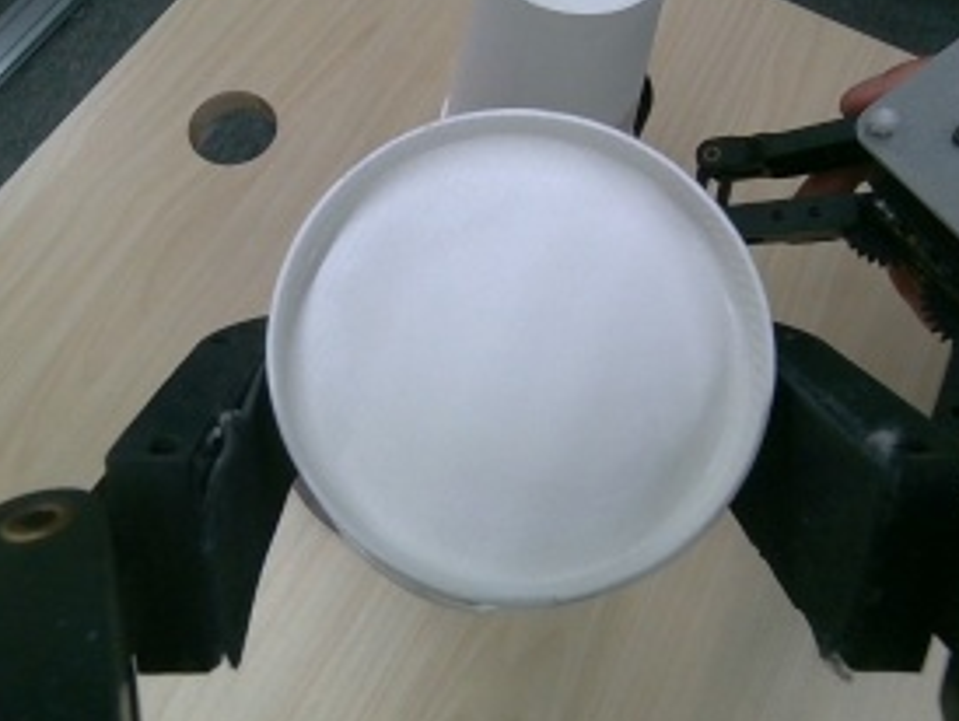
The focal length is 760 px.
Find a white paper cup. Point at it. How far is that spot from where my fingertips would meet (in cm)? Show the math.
Where the fingertips would meet: at (496, 372), depth ≈ 11.4 cm
White paper cup: at (519, 358), depth ≈ 8.4 cm
Forward = object depth - fingertip depth = 8.4 - 11.4 = -3.0 cm
Right of the fingertips ≈ 0.0 cm
Down from the fingertips ≈ -0.3 cm
Total distance = √(forward² + right² + down²) = √((-3.0)² + 0.0² + (-0.3)²) = 3.0 cm
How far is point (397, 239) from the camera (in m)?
0.088
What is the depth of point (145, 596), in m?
0.072
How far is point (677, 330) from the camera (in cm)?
8.5
